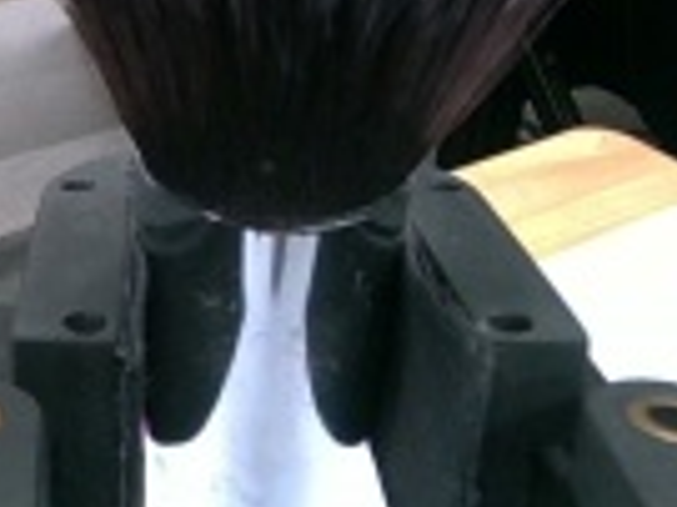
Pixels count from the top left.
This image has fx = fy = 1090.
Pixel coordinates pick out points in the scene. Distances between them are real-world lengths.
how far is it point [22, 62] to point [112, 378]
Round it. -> 201 cm
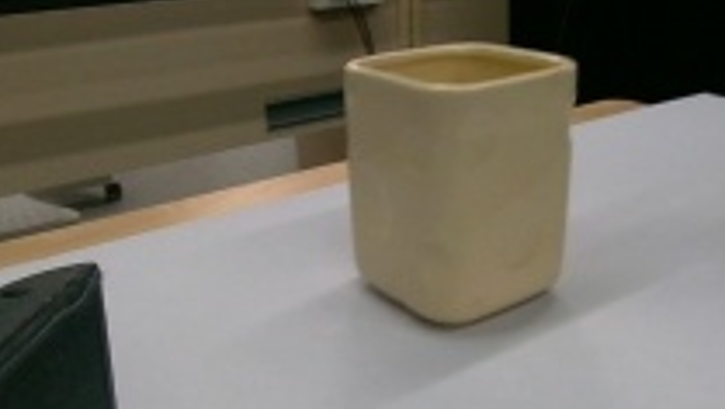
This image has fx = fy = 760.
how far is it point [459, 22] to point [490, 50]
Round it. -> 152 cm
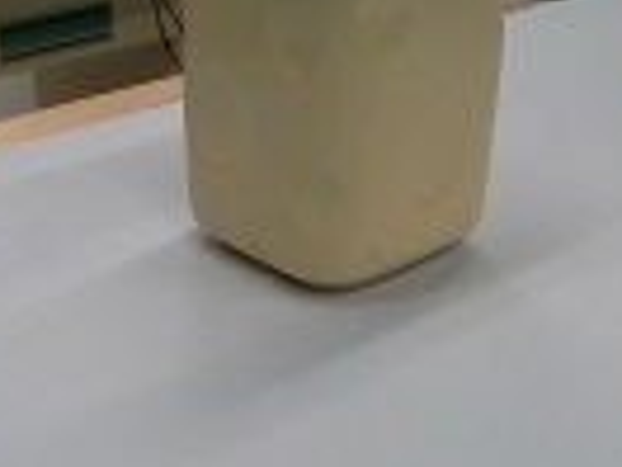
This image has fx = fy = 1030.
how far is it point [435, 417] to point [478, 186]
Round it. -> 10 cm
